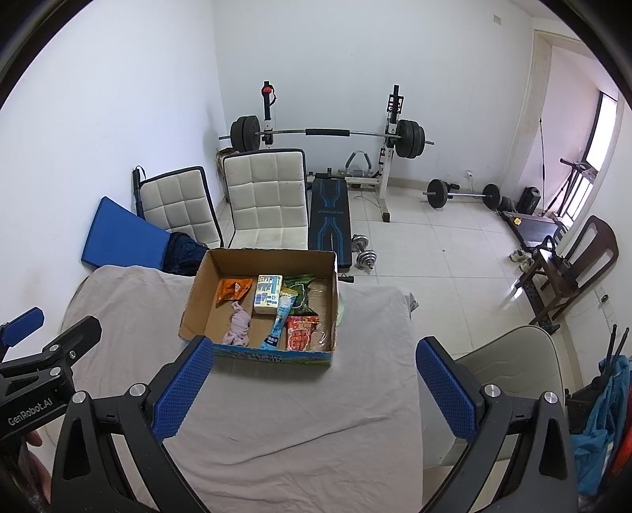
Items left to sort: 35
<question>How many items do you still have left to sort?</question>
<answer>35 items</answer>
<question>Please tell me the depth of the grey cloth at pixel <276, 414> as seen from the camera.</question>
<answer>16.7 inches.</answer>
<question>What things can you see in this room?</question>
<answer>I can see a cardboard box of packaged items on a cloth-covered surface, barbells, dumbbells, a weight bench, padded white chairs, a wooden chair and a treadmill.</answer>
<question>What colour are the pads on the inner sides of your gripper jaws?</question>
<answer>The pads are blue.</answer>
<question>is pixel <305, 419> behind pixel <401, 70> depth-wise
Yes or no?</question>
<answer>No.</answer>
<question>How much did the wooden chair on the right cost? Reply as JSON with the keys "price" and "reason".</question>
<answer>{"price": null, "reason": "The chair's price can't be told from the photo."}</answer>
